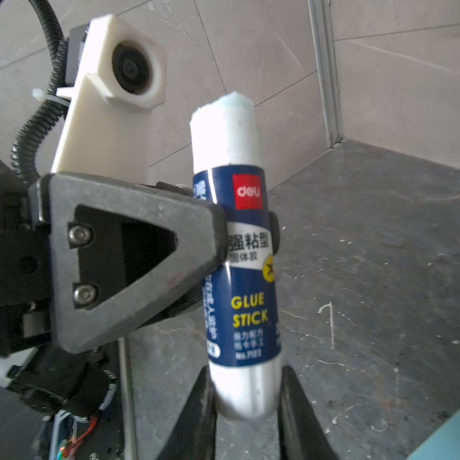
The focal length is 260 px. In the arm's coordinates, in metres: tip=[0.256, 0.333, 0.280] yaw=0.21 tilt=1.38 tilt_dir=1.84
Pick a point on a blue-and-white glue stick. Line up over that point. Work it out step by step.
Blue-and-white glue stick: at (241, 315)
Spot straight below the gripper: (246, 377)
Offset right in the image ≈ 0.008 m
Offset up in the image ≈ 0.002 m
Image right, in the arm's axes = (cos(yaw), sin(yaw)) = (cos(0.21), sin(0.21)) = (0.978, 0.208)
Image up, in the arm's axes = (-sin(yaw), cos(yaw)) = (-0.208, 0.978)
Move = offset right * image right + offset up * image up = 0.008 * (0.978, 0.208) + 0.002 * (-0.208, 0.978) = (0.007, 0.004) m
Goal = tip + move = (0.256, 0.333) + (0.007, 0.004) = (0.263, 0.337) m
Distance to move = sqrt(0.007^2 + 0.004^2) = 0.008 m
Already lined up (within 0.02 m)? 0.008 < 0.02, so yes
